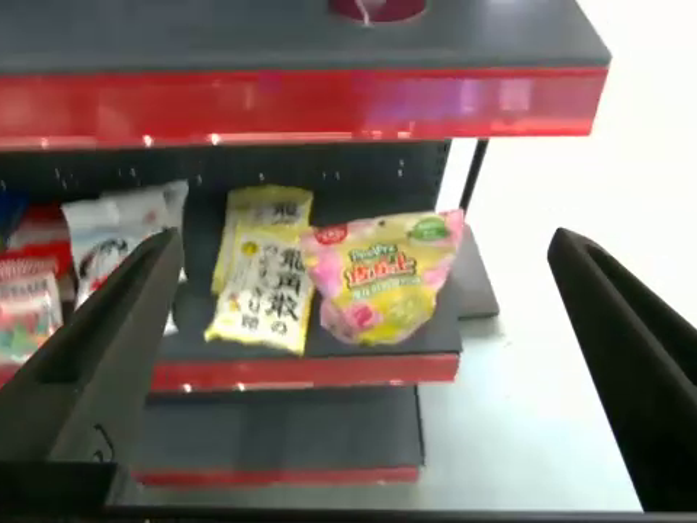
> For my depth test, please say which of the spot at pixel (291, 477) and the spot at pixel (32, 161) is the farther object.
the spot at pixel (291, 477)
> Identify the one closer to the camera: the spot at pixel (195, 414) or the spot at pixel (492, 230).
the spot at pixel (195, 414)
> What is the distance between the spot at pixel (492, 230) and the spot at pixel (25, 119), measured point to point?
1342 millimeters
> depth of the spot at pixel (25, 119)
279 millimeters
> What's the depth to the spot at pixel (12, 34)?
291 millimeters
> Distance of the spot at pixel (447, 432) from the lens?
1083 millimeters
